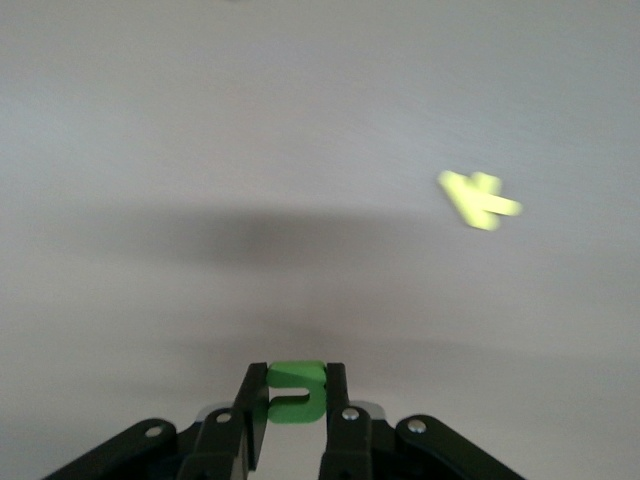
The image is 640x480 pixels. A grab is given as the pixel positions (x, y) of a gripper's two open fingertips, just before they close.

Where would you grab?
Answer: [[439, 216], [509, 169]]

